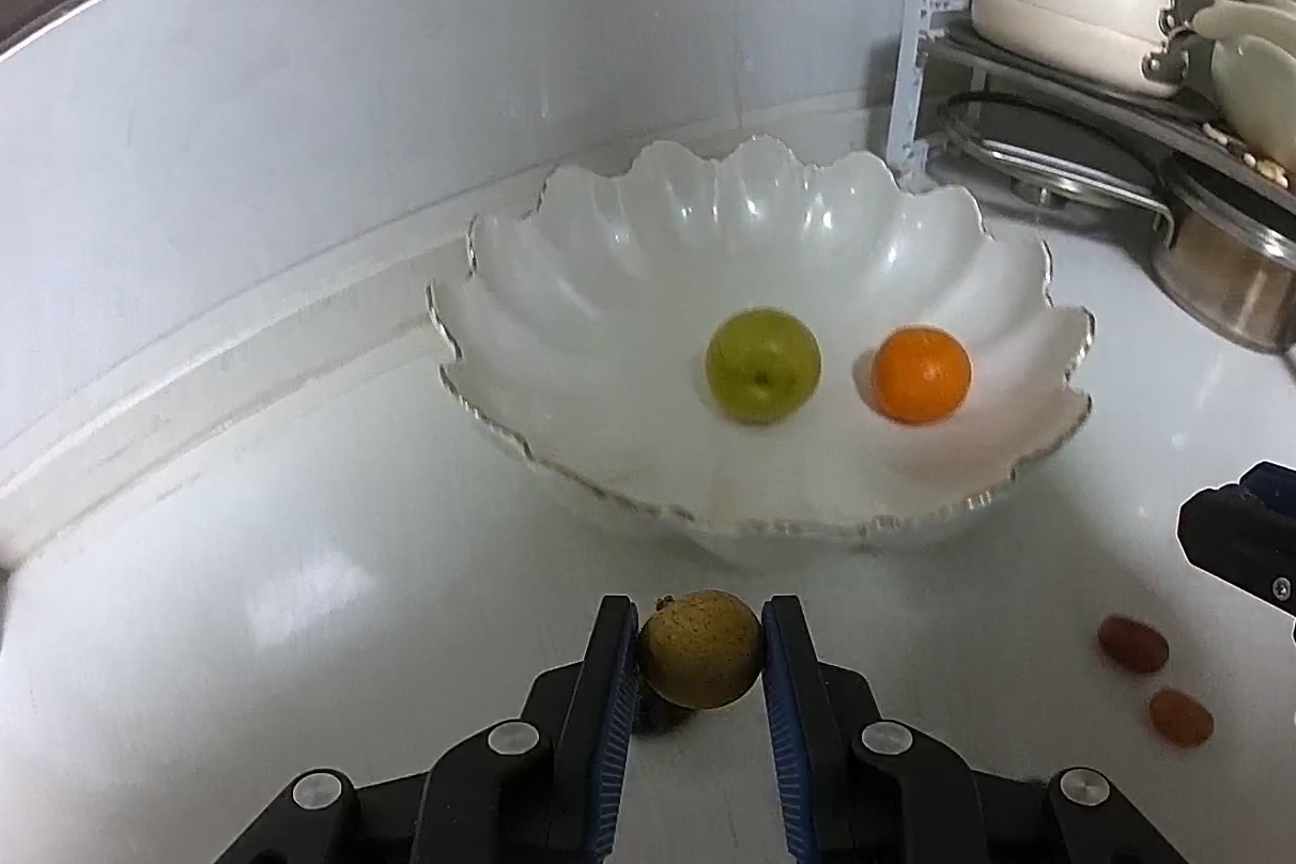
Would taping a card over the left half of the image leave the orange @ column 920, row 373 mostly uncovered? yes
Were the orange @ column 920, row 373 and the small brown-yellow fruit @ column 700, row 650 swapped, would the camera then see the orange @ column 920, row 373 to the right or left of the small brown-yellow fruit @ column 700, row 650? left
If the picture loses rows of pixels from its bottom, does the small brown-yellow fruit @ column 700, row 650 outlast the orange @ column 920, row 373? no
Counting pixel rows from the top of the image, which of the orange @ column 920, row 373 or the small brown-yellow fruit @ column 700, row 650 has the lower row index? the orange
